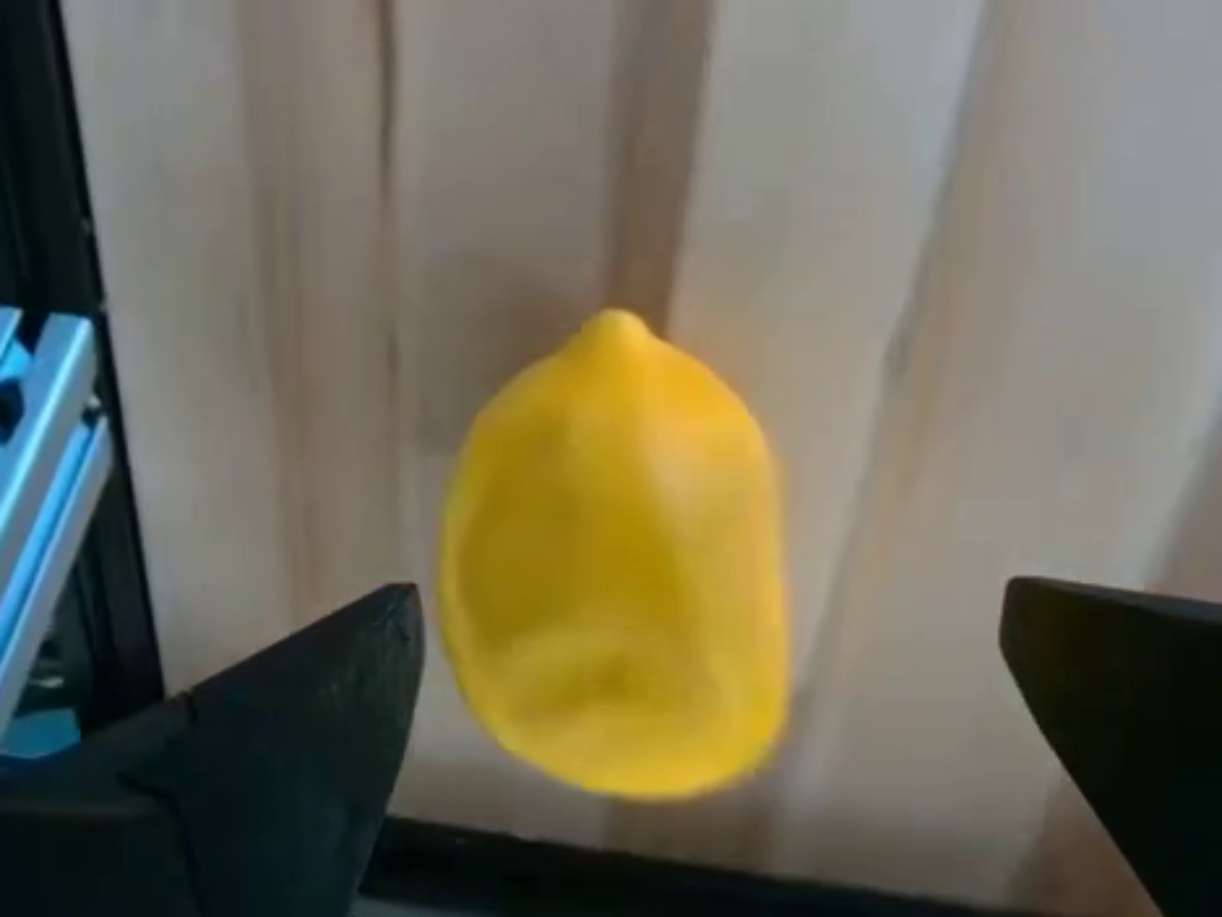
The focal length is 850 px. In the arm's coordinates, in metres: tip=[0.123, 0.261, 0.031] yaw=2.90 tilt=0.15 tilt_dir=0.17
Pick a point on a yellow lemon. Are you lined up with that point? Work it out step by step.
Yellow lemon: pixel (608, 556)
Spot straight below the gripper: (716, 602)
Offset right in the picture ≈ -0.015 m
Offset up in the picture ≈ 0.006 m
Picture right, in the arm's axes = (cos(yaw), sin(yaw)) = (cos(2.90), sin(2.90)) = (-0.971, 0.239)
Picture up, in the arm's axes = (-sin(yaw), cos(yaw)) = (-0.239, -0.971)
Move = offset right · picture right + offset up · picture up = -0.015 · (-0.971, 0.239) + 0.006 · (-0.239, -0.971) = (0.013, -0.009) m
Target = tip + move = (0.123, 0.261) + (0.013, -0.009) = (0.136, 0.252) m
Distance to move = √(0.013² + (-0.009)²) = 0.016 m
Lined up (within 0.02 m)? 0.016 < 0.02, so yes
